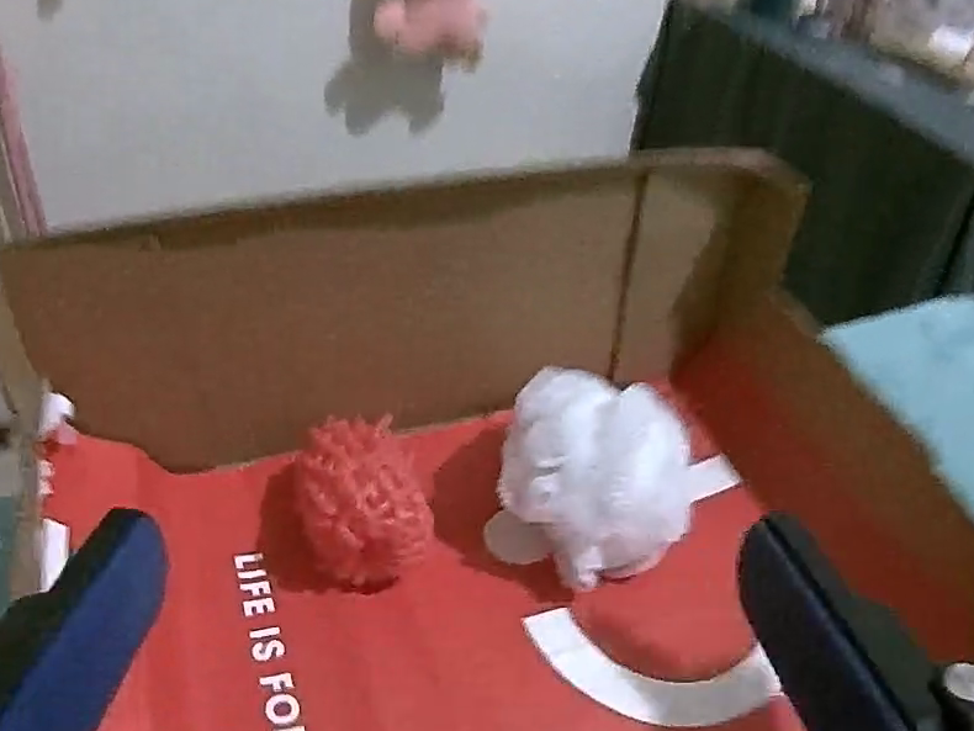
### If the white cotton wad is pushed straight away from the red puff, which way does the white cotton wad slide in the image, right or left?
Right

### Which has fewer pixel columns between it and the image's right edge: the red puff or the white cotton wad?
The white cotton wad

